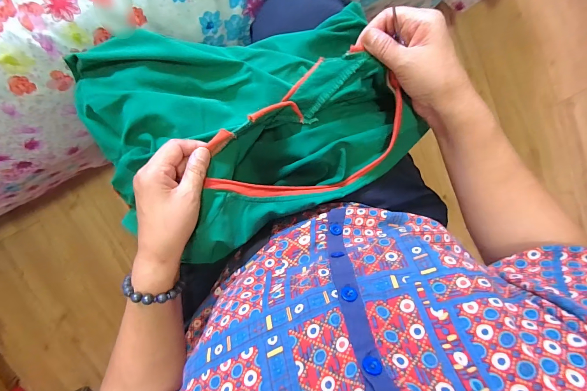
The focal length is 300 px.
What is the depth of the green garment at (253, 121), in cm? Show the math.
Edges: (121, 223), (408, 100)
Real size ≈ 35.7 cm
Size in the image = √((408 − 121)² + (223 − 100)²) = 312 px
Distance = focal length × real size ÷ size in the image = 300 × 35.7 ÷ 312 = 34.3 cm
